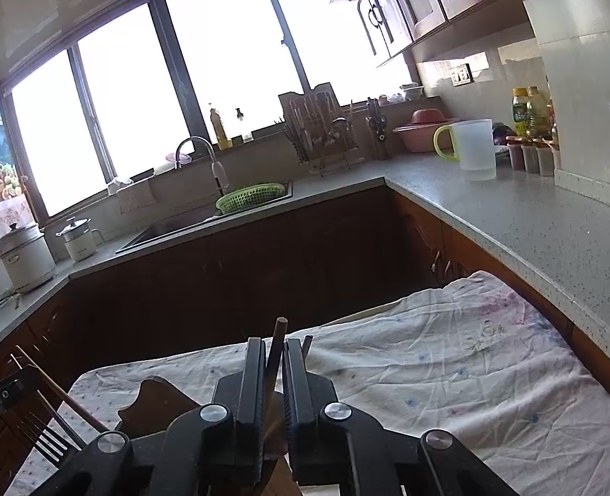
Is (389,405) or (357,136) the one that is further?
(357,136)

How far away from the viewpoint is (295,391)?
0.087 meters

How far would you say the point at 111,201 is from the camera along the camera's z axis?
1561 millimetres

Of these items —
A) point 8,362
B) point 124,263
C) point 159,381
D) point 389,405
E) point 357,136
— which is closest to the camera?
point 159,381

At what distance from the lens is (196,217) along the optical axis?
1371 millimetres

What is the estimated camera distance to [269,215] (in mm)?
1118

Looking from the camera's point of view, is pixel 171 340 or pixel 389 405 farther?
pixel 171 340

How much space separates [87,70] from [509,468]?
2250 mm

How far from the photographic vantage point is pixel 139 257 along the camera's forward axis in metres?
1.152

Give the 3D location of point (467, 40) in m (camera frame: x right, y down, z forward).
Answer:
(0.637, -0.781, 0.973)

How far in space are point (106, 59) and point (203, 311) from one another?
153.5 cm

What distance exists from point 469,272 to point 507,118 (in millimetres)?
745

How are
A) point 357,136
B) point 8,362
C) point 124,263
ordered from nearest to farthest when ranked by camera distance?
1. point 8,362
2. point 124,263
3. point 357,136

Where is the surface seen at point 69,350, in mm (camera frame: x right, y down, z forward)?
(-937, 410, 1046)

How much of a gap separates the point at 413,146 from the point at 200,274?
1.011 metres

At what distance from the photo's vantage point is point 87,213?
157.9 cm

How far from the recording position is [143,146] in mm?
1624

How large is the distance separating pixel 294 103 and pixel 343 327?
46.25 inches

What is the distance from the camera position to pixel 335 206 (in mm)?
1112

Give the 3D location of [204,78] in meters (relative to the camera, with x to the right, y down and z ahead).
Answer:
(-0.504, -0.896, 1.527)

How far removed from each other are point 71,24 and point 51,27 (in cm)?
14.5

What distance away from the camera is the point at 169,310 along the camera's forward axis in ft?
3.997
